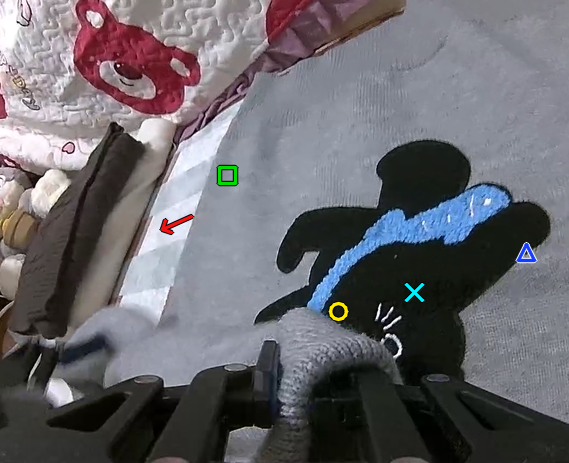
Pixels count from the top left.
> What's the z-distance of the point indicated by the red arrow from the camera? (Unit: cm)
55.3 centimeters
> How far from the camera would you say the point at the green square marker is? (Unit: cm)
45.5 centimeters
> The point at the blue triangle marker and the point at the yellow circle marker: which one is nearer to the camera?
The point at the blue triangle marker
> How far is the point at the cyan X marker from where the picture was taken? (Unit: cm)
22.0 centimeters
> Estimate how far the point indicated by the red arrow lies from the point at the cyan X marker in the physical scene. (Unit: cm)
41.5 centimeters
